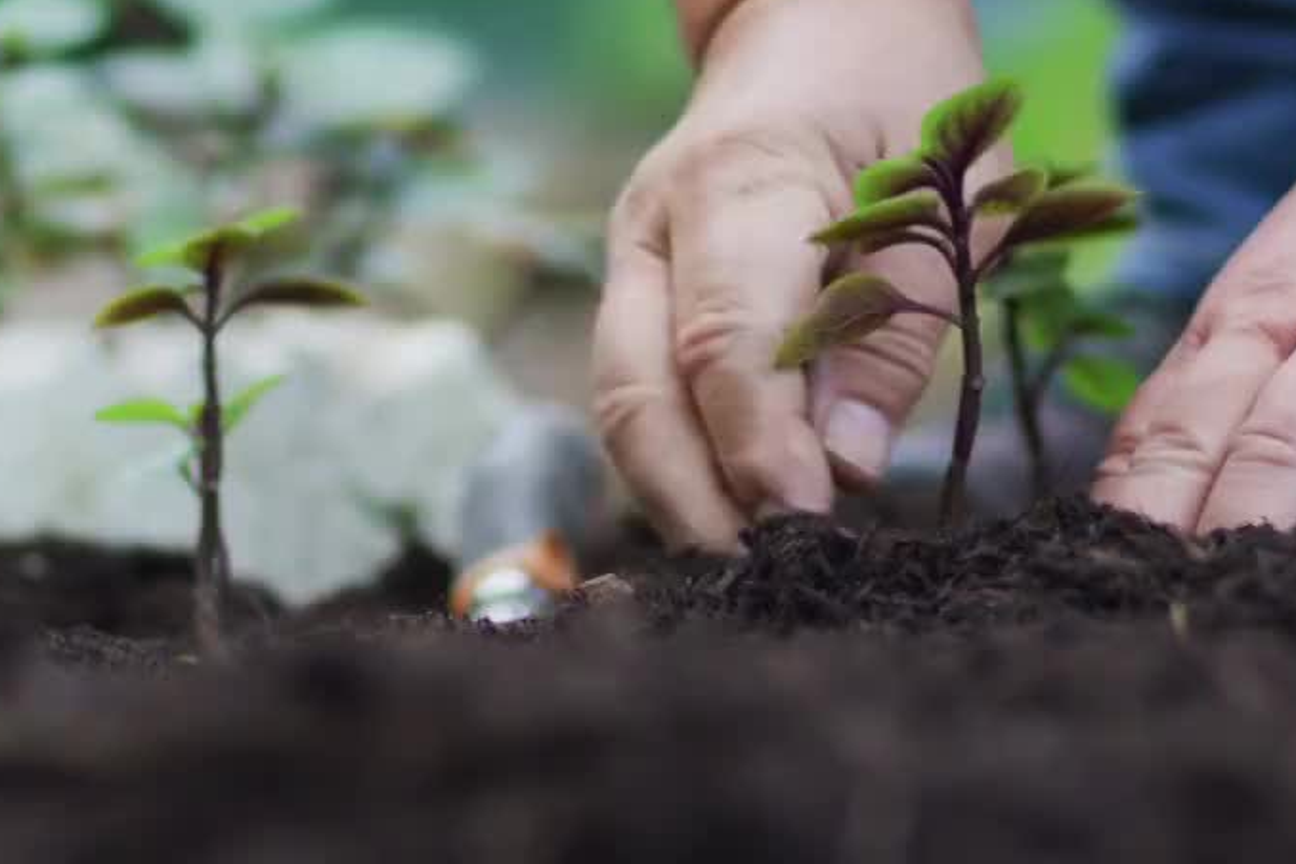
- depth reading for point (352,417) (mm): 884
- the small green sprout at (216,413) observed depth (mm): 631
- depth reading for point (518,499) (mm): 819
- true distance point (518,499) to the small green sprout at (216,413) (mm): 200
- point (408,388) distance to camera (mm): 894
- point (759,232) depth value (mm): 637
